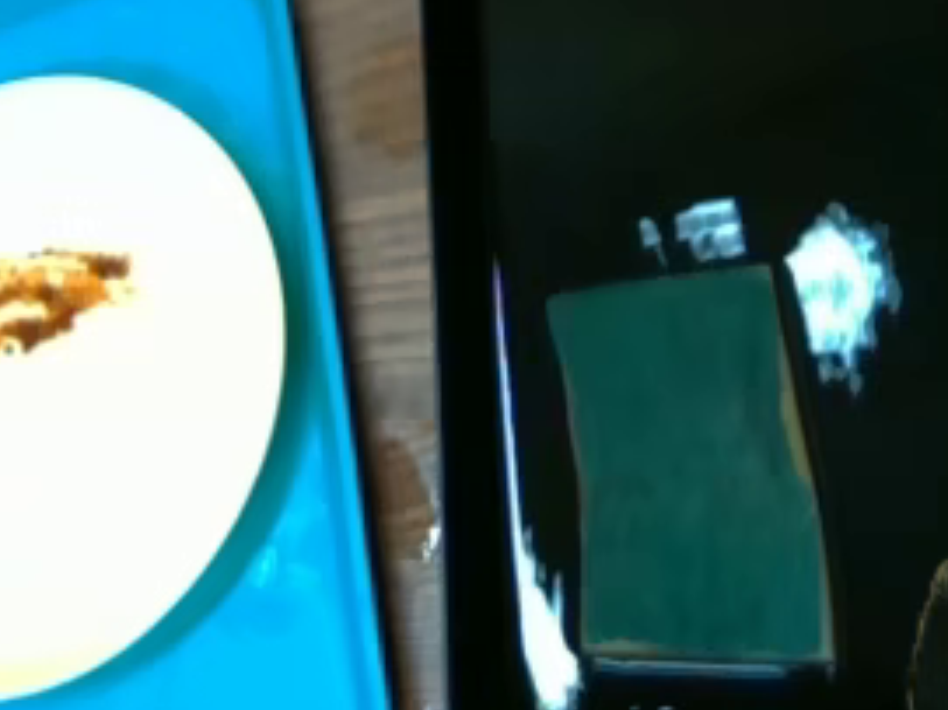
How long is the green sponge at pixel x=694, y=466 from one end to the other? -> ~95 mm
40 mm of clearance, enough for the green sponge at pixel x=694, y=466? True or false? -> false
